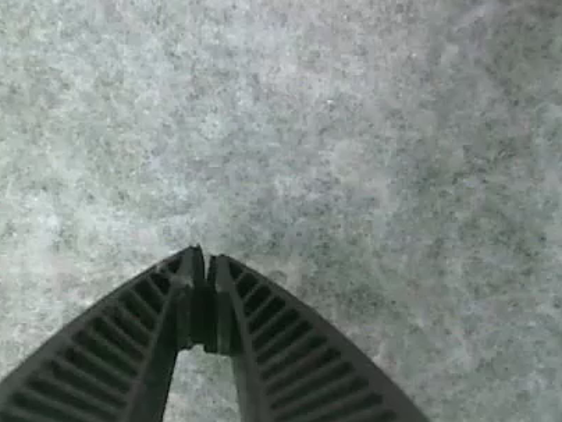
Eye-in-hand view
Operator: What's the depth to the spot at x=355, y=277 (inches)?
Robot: 5.4 inches
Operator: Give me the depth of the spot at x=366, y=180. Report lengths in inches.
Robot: 5.4 inches
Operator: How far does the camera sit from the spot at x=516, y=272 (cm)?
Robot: 13.9 centimetres
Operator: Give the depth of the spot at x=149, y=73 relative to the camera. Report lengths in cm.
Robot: 13.8 centimetres
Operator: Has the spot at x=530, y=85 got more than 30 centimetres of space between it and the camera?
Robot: No
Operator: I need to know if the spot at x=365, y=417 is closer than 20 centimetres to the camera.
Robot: Yes
